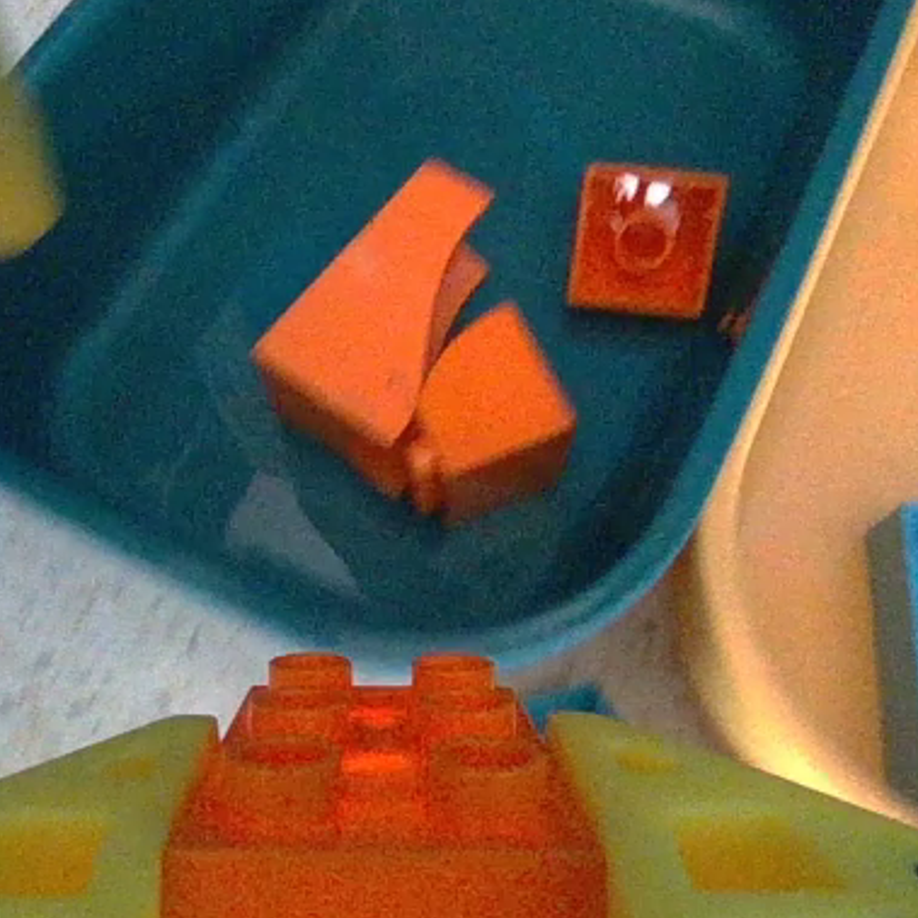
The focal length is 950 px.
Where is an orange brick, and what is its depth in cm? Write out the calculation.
Position in the image: (645, 245)
Opposite edges: (637, 312), (657, 168)
Apparent size = √((657 - 637)² + (312 - 168)²) = 145 px
Real size ≈ 3.4 cm
Distance = focal length × real size / apparent size = 950 × 3.4 / 145 = 22.3 cm
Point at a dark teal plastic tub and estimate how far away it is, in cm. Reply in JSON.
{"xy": [534, 3], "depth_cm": 28.6}
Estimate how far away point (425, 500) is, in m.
0.210
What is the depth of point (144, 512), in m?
0.225
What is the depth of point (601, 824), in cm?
7.0
